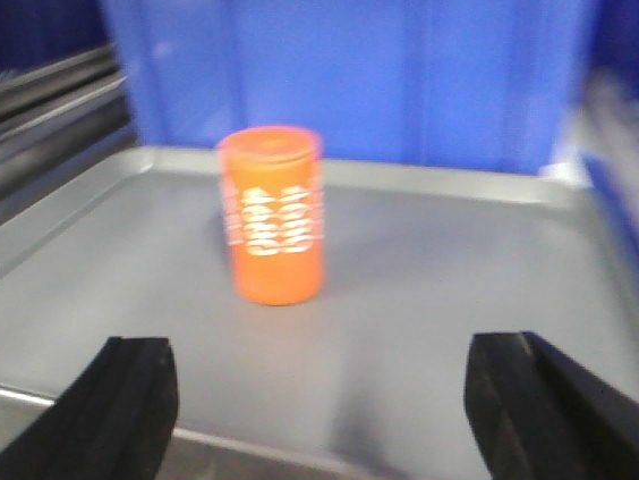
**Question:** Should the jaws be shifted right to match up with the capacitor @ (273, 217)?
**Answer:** No

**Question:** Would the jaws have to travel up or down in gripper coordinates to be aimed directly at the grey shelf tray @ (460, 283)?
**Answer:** Down

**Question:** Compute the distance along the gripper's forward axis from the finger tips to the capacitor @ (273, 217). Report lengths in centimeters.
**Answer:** About 14.8 centimeters

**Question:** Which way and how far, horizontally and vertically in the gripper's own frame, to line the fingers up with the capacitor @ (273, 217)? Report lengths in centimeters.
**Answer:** Left 1.7 centimeters / down 2.4 centimeters

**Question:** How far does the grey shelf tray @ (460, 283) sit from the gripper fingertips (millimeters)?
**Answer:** About 207 millimeters

